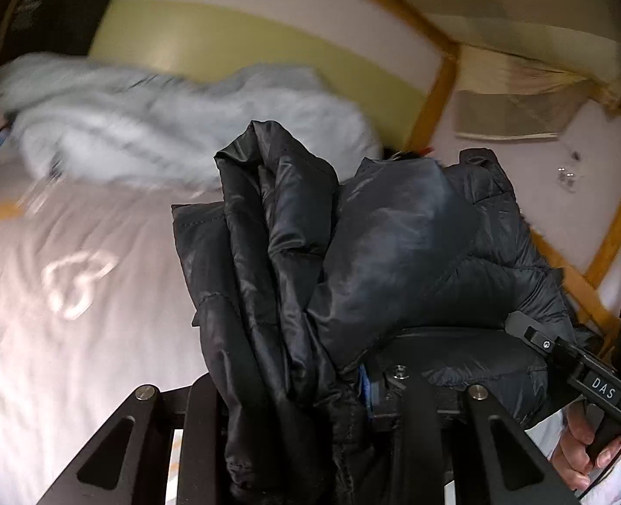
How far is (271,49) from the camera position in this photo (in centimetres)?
75.6

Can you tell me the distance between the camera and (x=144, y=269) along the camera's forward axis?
347 mm

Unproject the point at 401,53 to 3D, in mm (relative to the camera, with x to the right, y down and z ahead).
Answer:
(409, -884, 896)

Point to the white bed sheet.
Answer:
(48, 310)

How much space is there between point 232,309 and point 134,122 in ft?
2.000

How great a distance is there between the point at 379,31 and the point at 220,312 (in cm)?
123.7

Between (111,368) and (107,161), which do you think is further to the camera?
(107,161)

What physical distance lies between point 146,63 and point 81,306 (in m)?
0.859

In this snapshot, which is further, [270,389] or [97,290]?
[97,290]

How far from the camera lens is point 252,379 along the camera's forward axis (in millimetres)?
71

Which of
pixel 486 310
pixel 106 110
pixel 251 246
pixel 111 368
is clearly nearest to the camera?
pixel 251 246

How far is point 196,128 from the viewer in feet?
1.906

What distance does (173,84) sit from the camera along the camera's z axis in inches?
22.61

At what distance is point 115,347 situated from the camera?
228mm

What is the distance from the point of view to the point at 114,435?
0.043 meters

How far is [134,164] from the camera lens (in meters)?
0.480

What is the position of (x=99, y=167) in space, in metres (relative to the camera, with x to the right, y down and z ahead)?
(-0.474, -0.192, 0.438)

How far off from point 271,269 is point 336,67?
107.7 cm
